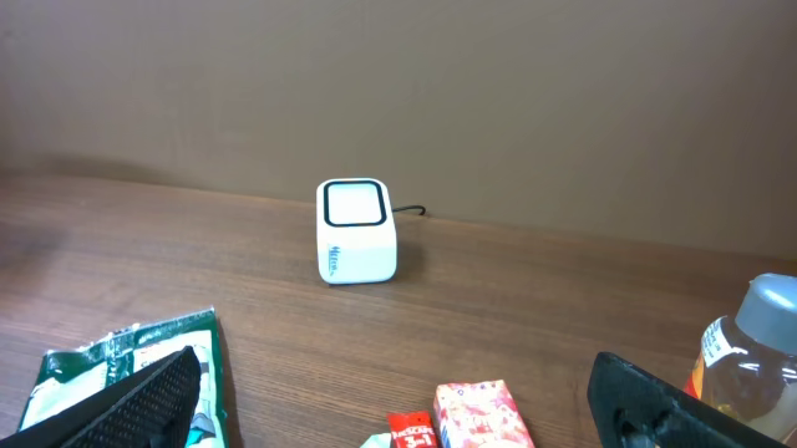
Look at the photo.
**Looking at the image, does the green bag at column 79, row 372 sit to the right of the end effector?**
Nope

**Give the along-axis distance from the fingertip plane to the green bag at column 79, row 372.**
16.9 centimetres or so.

